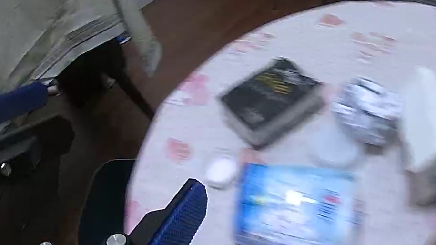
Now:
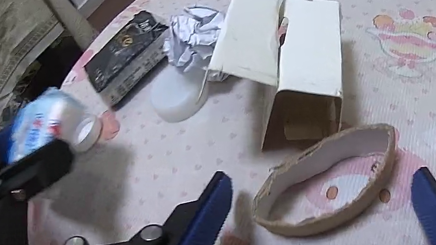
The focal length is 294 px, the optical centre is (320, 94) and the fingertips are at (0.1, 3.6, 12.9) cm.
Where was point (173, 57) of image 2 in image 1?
[350, 121]
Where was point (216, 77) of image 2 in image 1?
[380, 143]
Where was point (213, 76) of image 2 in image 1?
[377, 141]
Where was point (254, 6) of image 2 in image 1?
out of view
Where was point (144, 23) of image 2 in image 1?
[286, 71]
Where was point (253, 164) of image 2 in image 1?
[413, 214]
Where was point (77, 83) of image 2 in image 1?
[193, 107]
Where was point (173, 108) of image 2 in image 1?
[341, 163]
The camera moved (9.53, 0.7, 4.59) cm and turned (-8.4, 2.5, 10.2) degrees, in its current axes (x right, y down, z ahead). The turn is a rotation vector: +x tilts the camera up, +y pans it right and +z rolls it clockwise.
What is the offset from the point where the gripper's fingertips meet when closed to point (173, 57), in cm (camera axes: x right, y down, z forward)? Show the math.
In image 1: (350, 121)
Lens distortion: too large to triangulate
Estimated depth ≈ 15.0 cm
Right of the camera ≈ -8.3 cm
Down from the camera ≈ -2.1 cm
Offset = (right, down, depth) − fingertips = (-8.3, -2.1, 15.0) − (0.1, 3.6, 12.9) = (-8.4, -5.7, 2.1) cm
Between the fingers? no
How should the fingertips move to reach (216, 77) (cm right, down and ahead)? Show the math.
In image 1: (380, 143)
Lens distortion: small
Corrected for the turn = (380, 143) rotated by (8.4, -2.5, -10.2) degrees = (370, 89)
Disparity in x = 370 − 216 = 154 px
Pixels from centre = 370 − 320 = 50 px
Depth = (focal length × move right − pixels from centre × move ahead) / disparity = (294 × 9.53 − 50 × 4.59) / 154 = (2801.82 − 229.5) / 154 = 2572.32 / 154 = 16.7 cm
Right of the camera ≈ -6.2 cm
Down from the camera ≈ -1.0 cm
Offset = (right, down, depth) − fingertips = (-6.2, -1.0, 16.7) − (0.1, 3.6, 12.9) = (-6.3, -4.6, 3.8) cm
Between the fingers? no
